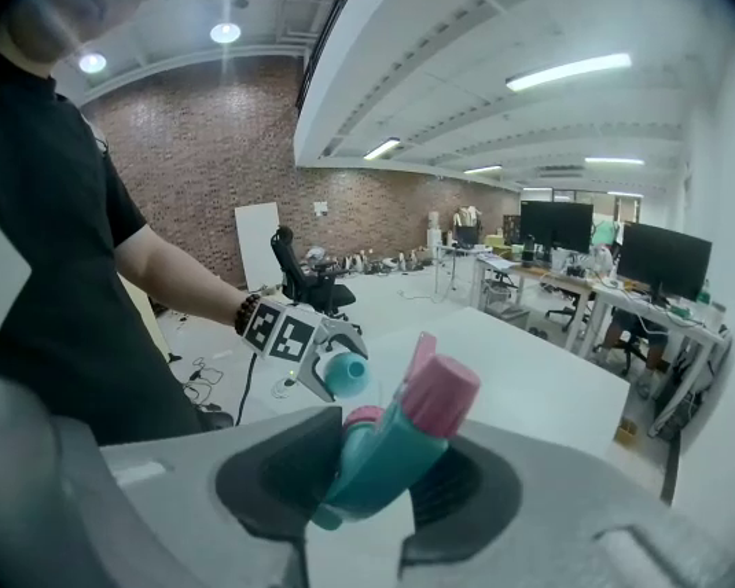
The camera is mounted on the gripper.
Of the two, pixel (331, 176) and pixel (301, 318), the one nearest the camera is pixel (301, 318).
Of the two, pixel (359, 337) and pixel (275, 193), the one nearest the camera is pixel (359, 337).
Of the two, pixel (393, 256) and pixel (212, 250), the one nearest the camera is pixel (212, 250).
Along the camera's viewing axis, pixel (422, 242) is 582 cm out.
The vector from pixel (359, 337) to pixel (331, 176) has a length of 500 cm.
